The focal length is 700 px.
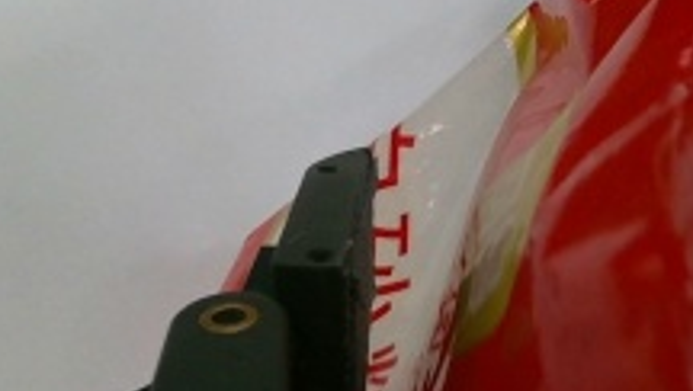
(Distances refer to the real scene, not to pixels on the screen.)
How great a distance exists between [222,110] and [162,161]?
0.033 m

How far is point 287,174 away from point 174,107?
47 millimetres

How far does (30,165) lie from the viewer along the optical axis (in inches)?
9.06

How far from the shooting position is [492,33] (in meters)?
0.346

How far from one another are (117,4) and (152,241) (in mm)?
97

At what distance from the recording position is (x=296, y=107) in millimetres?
280

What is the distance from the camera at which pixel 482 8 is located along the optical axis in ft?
1.160

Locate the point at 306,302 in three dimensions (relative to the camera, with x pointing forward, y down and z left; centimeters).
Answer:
(8.9, 1.4, 0.5)

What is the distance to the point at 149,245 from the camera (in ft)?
0.765

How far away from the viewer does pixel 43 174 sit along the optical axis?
231 mm

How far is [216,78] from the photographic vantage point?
0.892 ft

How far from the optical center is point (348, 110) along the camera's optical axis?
290 mm

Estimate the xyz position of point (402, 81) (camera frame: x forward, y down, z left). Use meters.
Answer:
(0.309, -0.051, -0.025)

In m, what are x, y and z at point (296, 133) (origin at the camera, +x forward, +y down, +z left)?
(0.275, -0.024, 0.019)

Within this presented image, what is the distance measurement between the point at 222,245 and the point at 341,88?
90 millimetres

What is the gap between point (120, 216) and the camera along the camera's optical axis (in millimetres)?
234
